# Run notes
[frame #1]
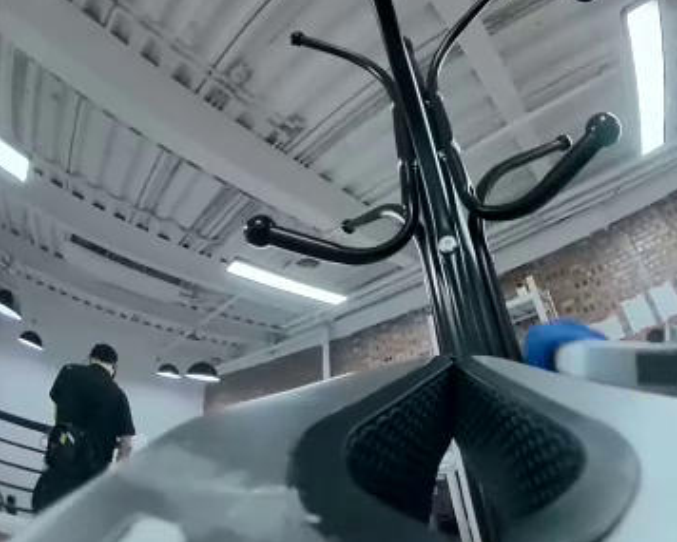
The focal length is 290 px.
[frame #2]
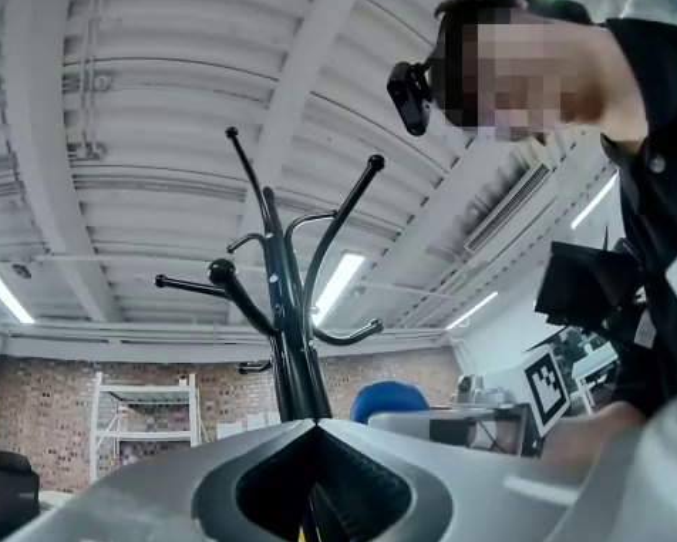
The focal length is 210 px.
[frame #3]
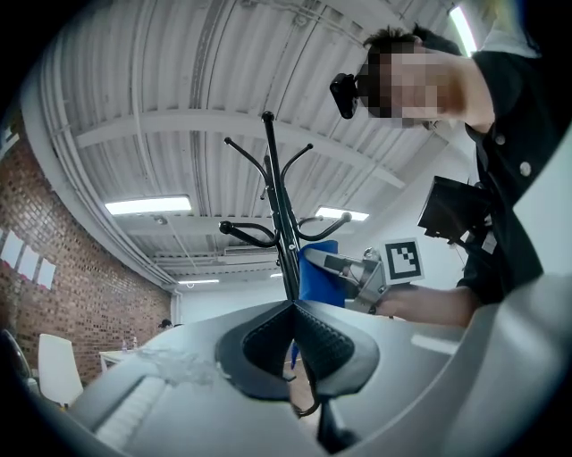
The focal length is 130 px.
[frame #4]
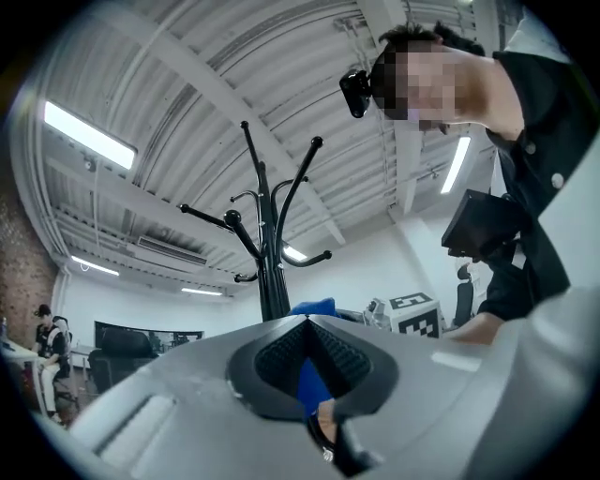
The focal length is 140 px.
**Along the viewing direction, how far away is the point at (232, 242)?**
7.9 feet.

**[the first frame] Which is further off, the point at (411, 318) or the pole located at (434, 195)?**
The point at (411, 318).

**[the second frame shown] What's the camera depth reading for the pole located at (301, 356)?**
0.7 feet.

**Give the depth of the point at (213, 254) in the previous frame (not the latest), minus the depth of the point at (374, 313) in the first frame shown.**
-2.1 feet.

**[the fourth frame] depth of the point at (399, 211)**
8.5 feet.

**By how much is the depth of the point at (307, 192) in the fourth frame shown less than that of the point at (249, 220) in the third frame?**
2.1 feet.

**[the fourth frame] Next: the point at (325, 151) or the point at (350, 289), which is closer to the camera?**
The point at (325, 151).

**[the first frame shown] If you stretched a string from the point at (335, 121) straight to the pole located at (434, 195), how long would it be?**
6.0 feet.

